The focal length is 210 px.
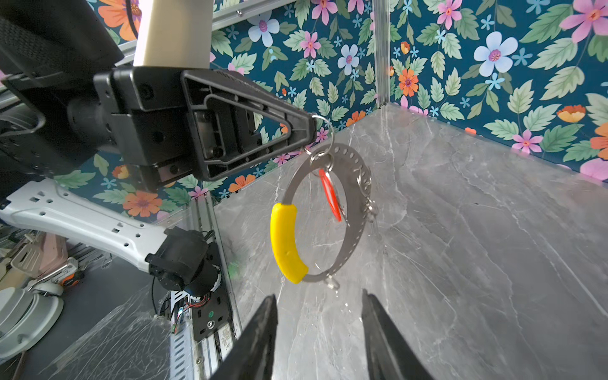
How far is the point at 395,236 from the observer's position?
44.2 centimetres

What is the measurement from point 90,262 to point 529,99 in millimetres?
1178

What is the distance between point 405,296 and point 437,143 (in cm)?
42.1

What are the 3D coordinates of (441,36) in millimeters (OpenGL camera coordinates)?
(333, 374, -581)

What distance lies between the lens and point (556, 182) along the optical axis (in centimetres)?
44.0

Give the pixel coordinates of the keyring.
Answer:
[357,214]

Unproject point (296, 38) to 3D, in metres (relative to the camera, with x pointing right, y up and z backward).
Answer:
(-0.066, 0.396, -0.623)

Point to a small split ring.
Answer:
[323,131]

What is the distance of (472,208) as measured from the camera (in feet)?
1.461

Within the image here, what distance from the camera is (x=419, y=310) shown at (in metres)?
0.345

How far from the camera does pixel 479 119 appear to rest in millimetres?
592

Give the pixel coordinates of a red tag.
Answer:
(331, 194)

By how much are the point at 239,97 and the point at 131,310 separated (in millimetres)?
576

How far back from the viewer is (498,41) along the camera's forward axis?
0.481m

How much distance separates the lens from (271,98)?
0.129m

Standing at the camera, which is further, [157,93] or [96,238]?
[96,238]

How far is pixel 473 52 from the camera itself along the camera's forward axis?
1.751 ft

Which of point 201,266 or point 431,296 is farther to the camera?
point 201,266

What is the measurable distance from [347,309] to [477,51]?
63.2cm

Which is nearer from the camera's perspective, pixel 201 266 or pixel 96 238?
pixel 96 238
